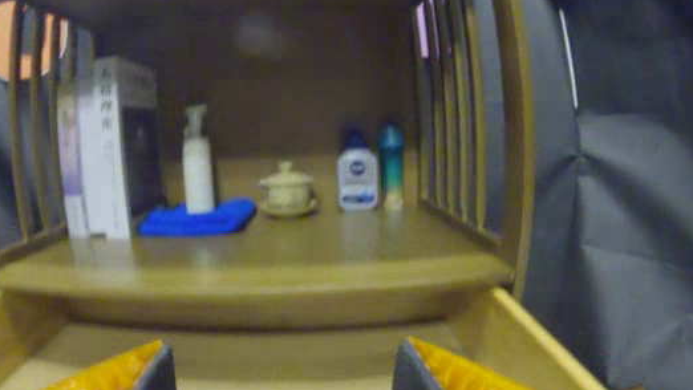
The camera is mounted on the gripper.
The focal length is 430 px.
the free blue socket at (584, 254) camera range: not in view
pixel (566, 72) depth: 90.7 centimetres
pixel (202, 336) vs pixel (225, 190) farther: pixel (225, 190)
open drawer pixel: (282, 381)
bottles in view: yep
